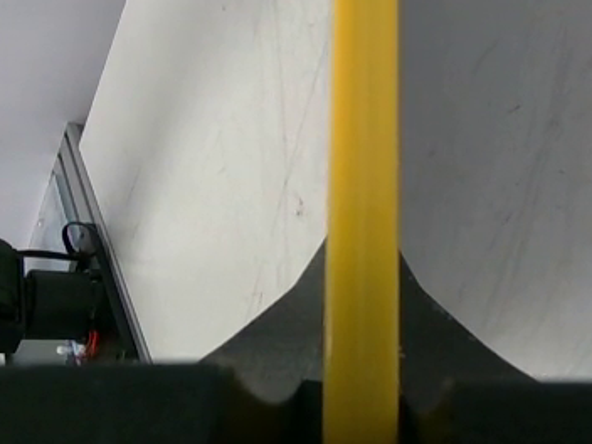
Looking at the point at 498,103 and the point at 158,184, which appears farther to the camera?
the point at 158,184

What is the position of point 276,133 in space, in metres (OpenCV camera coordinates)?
(-0.012, -0.057, 0.422)

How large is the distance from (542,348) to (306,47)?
241mm

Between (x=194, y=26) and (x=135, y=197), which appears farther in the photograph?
(x=135, y=197)

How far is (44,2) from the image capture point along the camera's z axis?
29.96 inches

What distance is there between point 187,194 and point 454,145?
286 millimetres

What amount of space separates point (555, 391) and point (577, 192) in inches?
8.64

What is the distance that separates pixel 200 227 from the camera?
499 mm

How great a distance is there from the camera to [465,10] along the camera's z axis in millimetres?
291

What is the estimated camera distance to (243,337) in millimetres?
94

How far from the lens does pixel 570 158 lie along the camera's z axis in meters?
0.237

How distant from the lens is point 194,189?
0.516 metres

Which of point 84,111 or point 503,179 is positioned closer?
point 503,179

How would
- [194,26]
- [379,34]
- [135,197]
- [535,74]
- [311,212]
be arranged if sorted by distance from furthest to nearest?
[135,197] > [194,26] > [311,212] > [535,74] > [379,34]

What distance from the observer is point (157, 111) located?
0.611 meters

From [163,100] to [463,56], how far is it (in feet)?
1.203

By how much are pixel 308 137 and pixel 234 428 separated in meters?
0.353

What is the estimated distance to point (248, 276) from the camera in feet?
1.415

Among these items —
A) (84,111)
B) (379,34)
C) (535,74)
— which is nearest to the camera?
(379,34)

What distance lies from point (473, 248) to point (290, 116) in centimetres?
17.6

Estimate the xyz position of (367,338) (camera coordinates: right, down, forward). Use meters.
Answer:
(0.008, 0.013, 0.072)

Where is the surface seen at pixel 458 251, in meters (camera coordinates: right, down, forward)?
(0.070, 0.013, 0.280)

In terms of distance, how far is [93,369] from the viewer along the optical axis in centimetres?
3.7
